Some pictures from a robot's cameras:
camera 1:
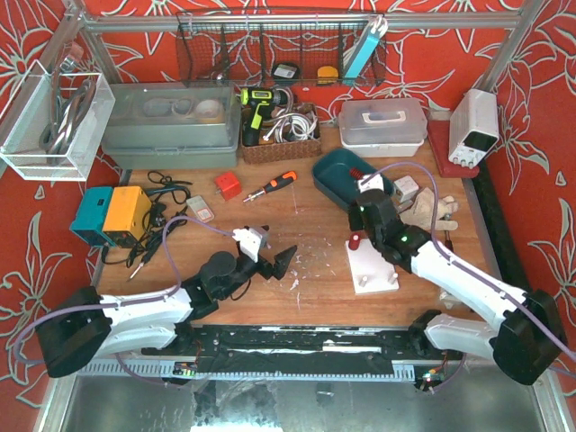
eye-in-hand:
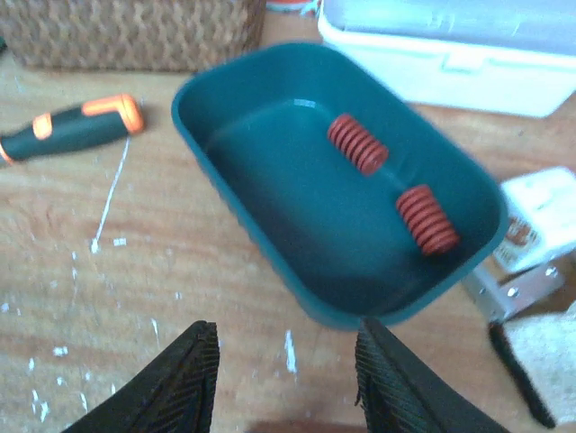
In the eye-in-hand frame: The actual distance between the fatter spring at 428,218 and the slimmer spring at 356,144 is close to 0.089m.
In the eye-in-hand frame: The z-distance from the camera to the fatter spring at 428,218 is 0.268m.
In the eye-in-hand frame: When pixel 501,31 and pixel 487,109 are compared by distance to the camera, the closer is pixel 501,31.
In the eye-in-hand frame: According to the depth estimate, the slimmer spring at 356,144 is 0.309m from the camera.
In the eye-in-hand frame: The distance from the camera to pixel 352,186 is 0.311m.
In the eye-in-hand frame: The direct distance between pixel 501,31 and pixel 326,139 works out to 0.173m.
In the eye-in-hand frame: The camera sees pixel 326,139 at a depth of 0.338m.
